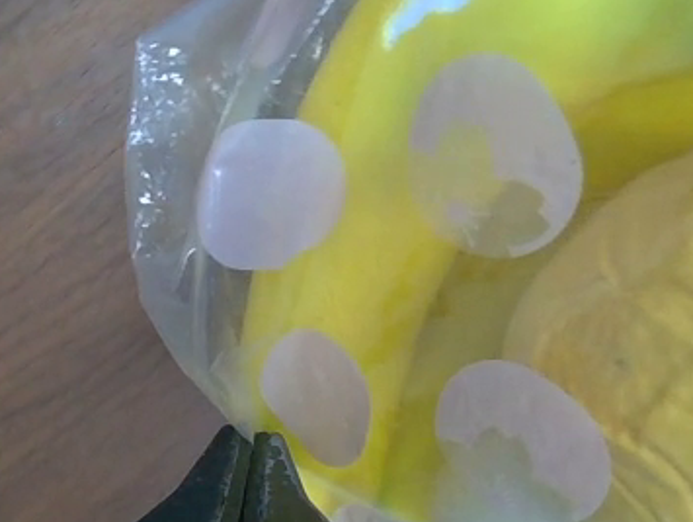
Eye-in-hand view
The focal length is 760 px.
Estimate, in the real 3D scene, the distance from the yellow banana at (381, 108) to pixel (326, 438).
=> Best guess: 58 mm.
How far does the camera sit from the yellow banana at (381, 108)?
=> 130 mm from the camera.
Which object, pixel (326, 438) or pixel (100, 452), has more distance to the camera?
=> It would be pixel (100, 452).
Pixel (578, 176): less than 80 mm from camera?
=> No.
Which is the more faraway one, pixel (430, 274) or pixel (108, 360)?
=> Pixel (108, 360).
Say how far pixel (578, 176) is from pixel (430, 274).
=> Best guess: 28 mm.
